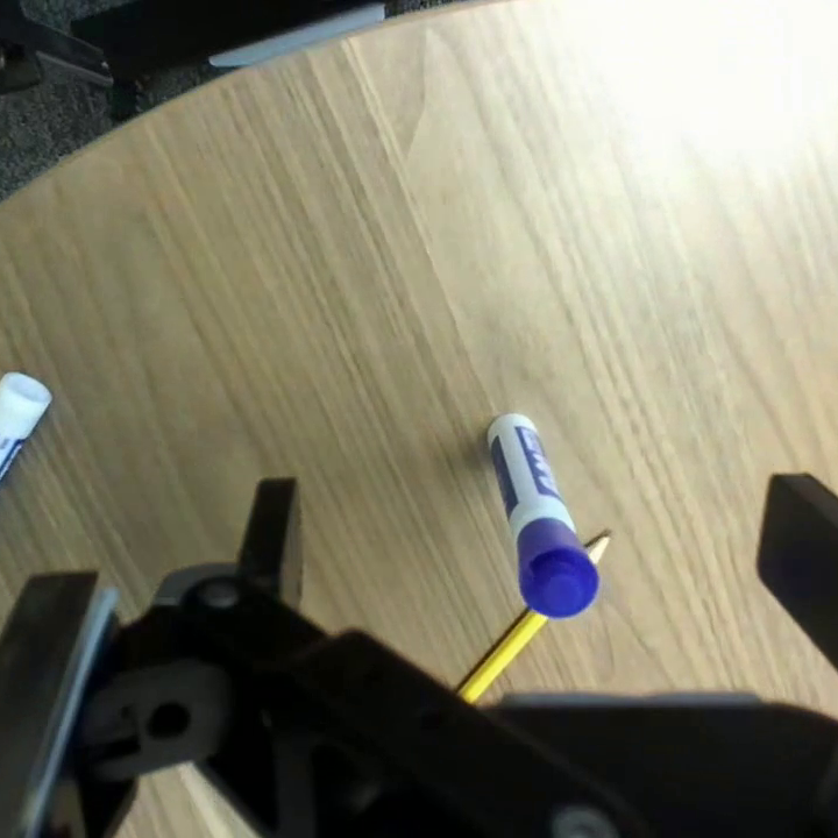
The true width of the cap at 555,572 is 0.018 m.
The scene depth at the blue marker at 23,397 is 0.314 m.
The estimated length of the cap at 555,572 is 0.026 m.
The vector from the cap at 555,572 to the blue marker at 23,397 has a length of 0.209 m.
